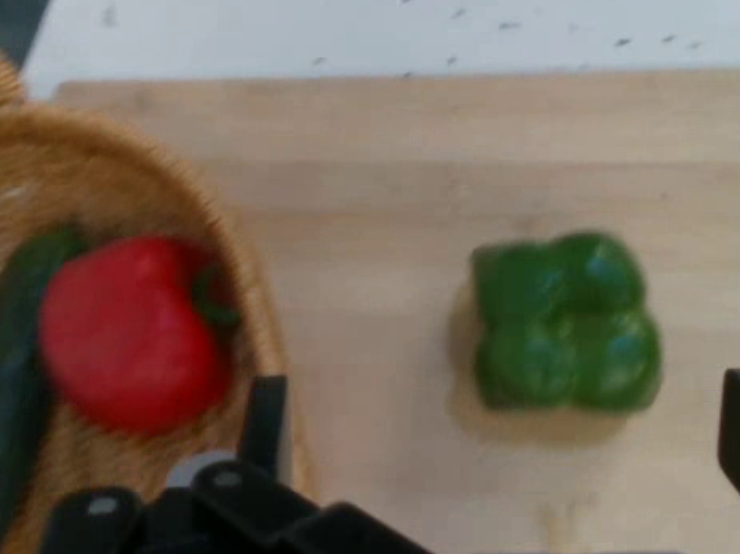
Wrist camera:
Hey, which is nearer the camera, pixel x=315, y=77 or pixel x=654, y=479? pixel x=654, y=479
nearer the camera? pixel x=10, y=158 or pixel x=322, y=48 pixel x=10, y=158
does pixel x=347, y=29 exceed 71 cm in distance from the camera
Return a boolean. False
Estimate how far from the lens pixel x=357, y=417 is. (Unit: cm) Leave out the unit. 39.6
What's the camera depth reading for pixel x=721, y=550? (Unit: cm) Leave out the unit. 35.6
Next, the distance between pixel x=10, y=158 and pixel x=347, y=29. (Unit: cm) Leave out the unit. 18.1
